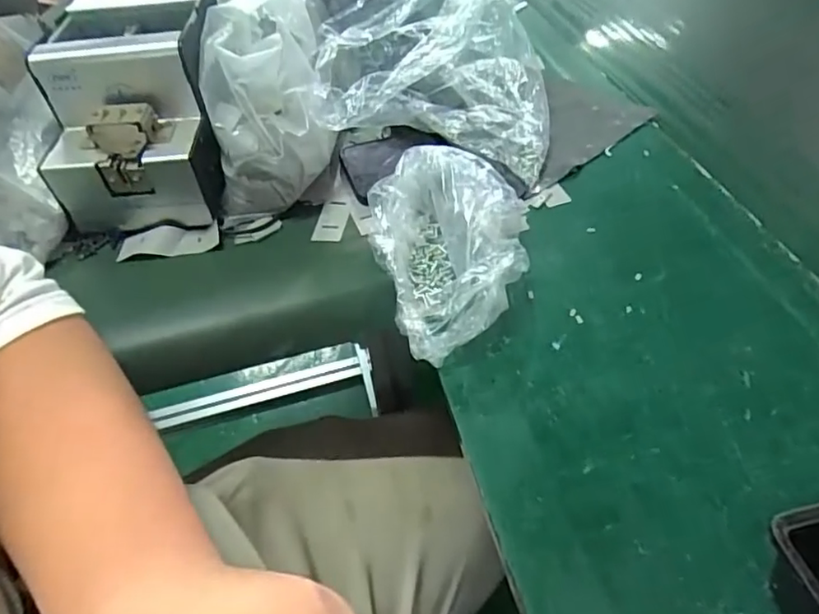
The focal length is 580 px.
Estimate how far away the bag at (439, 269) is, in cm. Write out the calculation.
Edge pixels: (439, 145), (439, 367)
True size ~ 16.4 cm
Size in the image = 367 - 145 = 222 px
Distance from the camera = focal length * true size / size in the image = 580 * 16.4 / 222 = 42.8 cm
